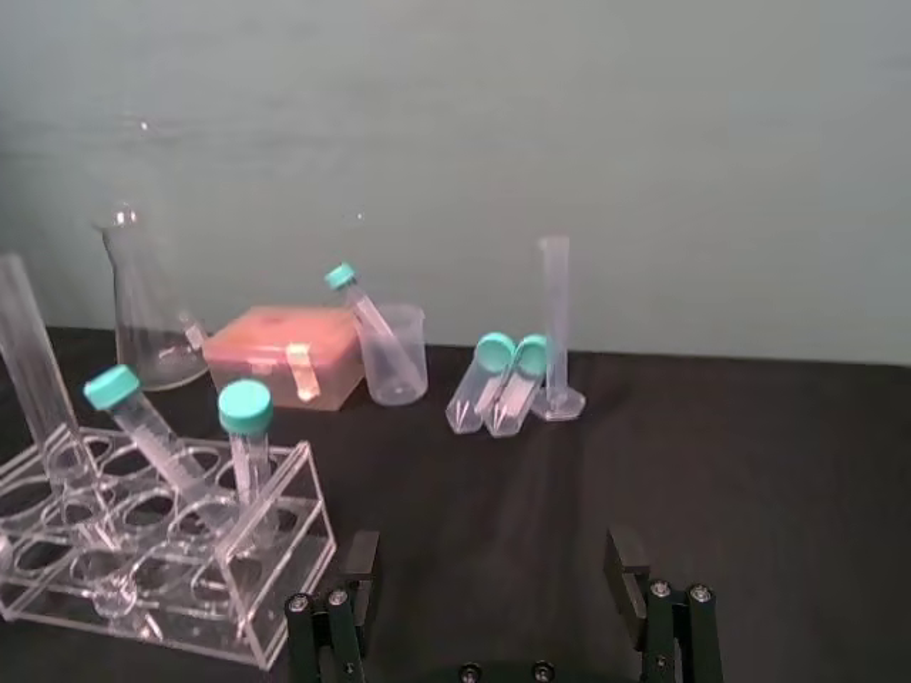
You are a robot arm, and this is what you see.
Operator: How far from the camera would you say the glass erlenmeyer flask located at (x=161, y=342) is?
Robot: Around 495 mm.
